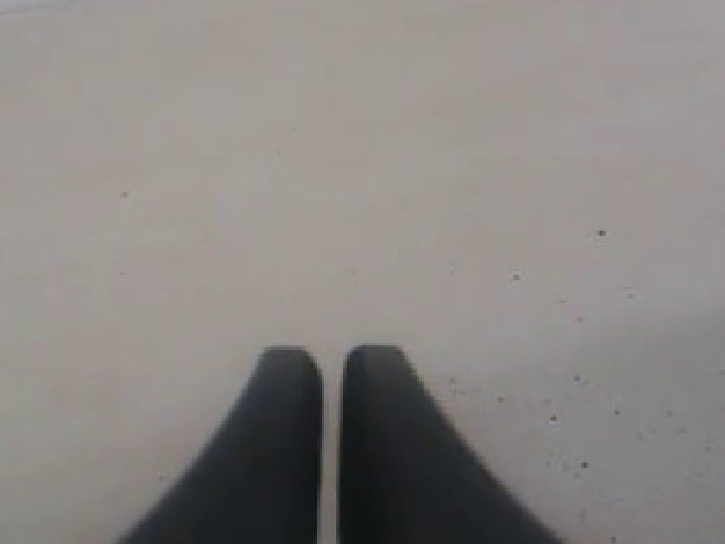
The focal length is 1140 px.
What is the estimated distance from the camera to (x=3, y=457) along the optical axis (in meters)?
0.376

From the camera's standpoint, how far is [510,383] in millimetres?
391

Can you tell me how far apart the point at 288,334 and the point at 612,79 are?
9.25 inches

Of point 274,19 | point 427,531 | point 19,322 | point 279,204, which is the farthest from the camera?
point 274,19

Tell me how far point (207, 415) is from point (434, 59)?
0.874 ft

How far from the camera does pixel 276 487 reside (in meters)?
0.087

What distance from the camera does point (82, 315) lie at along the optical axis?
43.0 centimetres

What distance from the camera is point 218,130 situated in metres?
0.532

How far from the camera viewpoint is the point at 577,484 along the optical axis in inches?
14.00

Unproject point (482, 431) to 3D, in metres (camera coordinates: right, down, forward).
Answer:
(0.039, 0.051, 0.374)

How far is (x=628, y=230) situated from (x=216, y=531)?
0.394 metres

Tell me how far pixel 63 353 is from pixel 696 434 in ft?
0.718

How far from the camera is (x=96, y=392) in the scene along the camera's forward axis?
0.397 metres

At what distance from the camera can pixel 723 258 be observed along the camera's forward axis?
44.0cm

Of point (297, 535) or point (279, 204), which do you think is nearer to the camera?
point (297, 535)

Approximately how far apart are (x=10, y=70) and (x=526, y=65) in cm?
27.0

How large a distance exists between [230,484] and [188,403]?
12.10 inches

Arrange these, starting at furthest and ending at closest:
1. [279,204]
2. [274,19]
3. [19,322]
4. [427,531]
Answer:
[274,19] → [279,204] → [19,322] → [427,531]

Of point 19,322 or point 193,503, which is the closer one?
point 193,503

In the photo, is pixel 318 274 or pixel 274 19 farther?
pixel 274 19

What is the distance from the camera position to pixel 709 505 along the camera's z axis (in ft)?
1.139

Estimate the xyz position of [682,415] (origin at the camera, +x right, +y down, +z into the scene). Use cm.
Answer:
(10.3, 4.6, 37.6)

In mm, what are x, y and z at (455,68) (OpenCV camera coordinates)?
(47, -103, 571)
